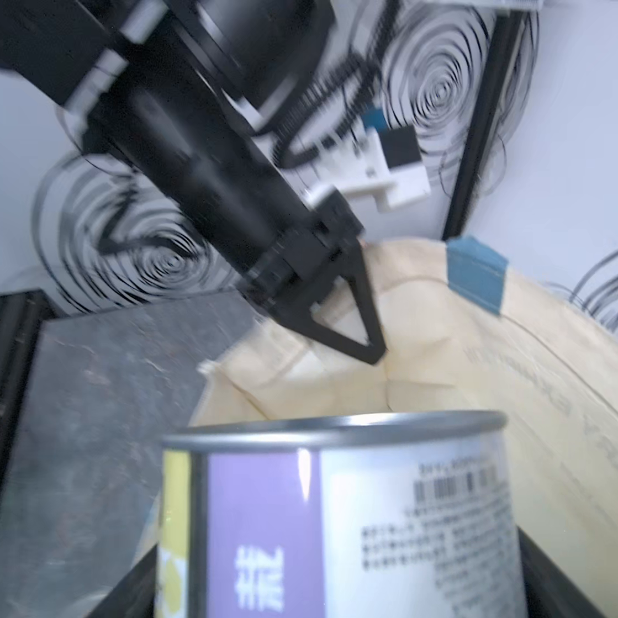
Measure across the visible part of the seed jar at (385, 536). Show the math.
Real span: about 6.6 cm
Edge pixels: (160, 536), (517, 536)
Apparent span = 517 - 160 = 357 px
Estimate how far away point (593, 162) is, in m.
0.529
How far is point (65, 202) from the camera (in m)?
0.502
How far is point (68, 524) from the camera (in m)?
0.331
